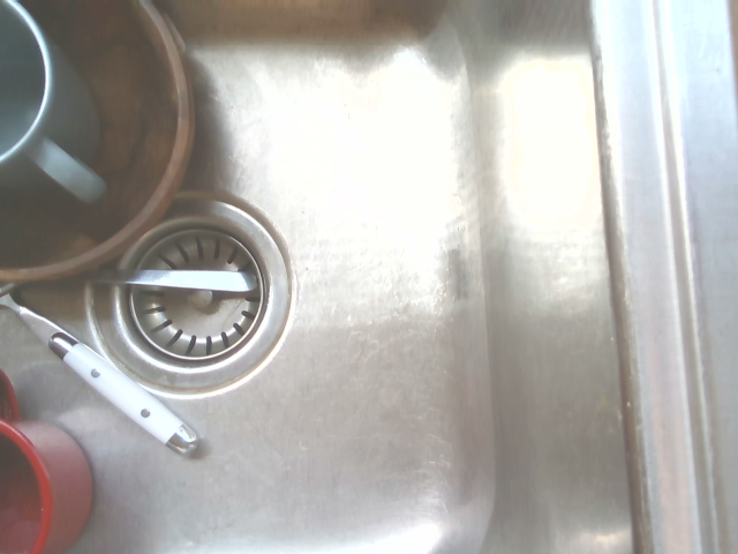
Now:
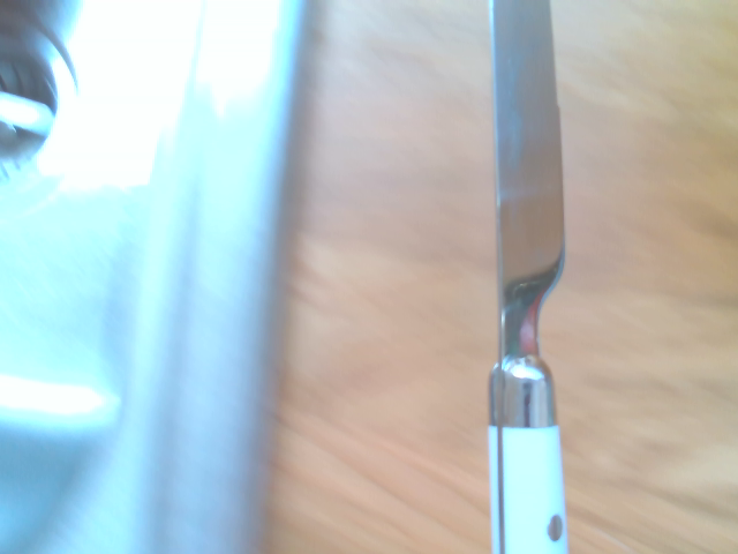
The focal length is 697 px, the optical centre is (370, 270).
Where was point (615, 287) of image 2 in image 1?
out of view
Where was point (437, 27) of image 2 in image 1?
out of view
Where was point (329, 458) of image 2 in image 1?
out of view
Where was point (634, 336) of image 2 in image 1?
out of view
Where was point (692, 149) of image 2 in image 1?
out of view
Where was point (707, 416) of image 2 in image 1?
out of view
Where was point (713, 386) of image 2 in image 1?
out of view
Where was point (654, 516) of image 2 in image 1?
out of view
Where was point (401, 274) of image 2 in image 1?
out of view
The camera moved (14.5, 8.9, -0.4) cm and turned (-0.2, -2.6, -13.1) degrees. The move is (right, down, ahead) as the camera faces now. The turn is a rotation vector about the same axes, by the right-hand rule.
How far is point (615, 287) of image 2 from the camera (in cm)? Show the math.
In image 1: out of view, so can't triangulate
Depth ≈ 20.5 cm
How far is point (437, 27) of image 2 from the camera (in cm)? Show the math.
In image 1: out of view, so can't triangulate
Depth ≈ 21.1 cm
